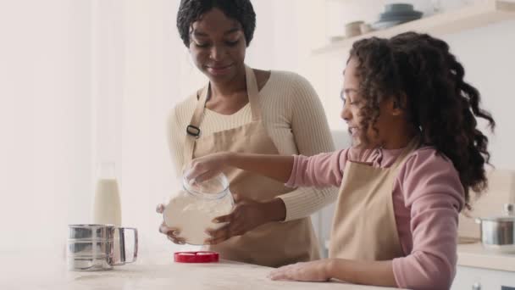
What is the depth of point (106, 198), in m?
1.852
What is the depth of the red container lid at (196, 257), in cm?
162.6
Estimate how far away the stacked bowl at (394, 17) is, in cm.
338.5
